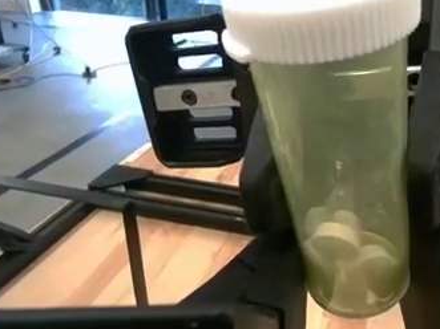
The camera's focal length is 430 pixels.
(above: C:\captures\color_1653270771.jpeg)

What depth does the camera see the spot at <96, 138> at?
About 272.0 cm.
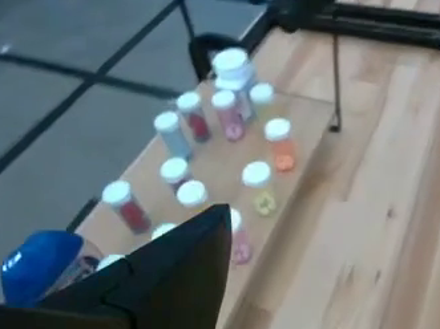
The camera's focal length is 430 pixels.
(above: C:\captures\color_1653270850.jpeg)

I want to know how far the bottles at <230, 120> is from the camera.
About 51.5 cm.
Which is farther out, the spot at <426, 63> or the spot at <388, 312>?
The spot at <426, 63>.
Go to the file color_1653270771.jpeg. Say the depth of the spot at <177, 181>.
About 62.6 cm.
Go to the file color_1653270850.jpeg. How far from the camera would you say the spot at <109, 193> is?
About 43.9 cm.
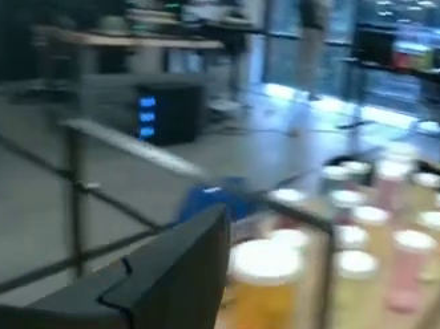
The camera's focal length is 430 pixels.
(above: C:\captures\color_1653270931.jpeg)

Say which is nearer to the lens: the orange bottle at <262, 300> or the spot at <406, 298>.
The orange bottle at <262, 300>.
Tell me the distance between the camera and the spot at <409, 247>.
About 30.7 cm.
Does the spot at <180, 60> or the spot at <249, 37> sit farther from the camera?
The spot at <249, 37>.
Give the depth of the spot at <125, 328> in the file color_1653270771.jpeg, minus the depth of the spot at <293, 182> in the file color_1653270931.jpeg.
-287.8 cm.
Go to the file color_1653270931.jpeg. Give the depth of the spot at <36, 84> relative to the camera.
About 411.2 cm.
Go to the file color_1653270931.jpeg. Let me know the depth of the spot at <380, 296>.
About 34.7 cm.
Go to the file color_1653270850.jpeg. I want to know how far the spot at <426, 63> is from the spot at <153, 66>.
About 178.2 cm.
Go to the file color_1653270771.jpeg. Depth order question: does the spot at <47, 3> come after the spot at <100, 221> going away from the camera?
Yes.
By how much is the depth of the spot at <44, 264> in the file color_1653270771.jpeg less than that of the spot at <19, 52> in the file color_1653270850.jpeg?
209.3 cm.
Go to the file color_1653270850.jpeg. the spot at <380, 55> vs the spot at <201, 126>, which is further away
The spot at <380, 55>.
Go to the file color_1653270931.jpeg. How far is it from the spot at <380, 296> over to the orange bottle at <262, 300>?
About 13.6 cm.
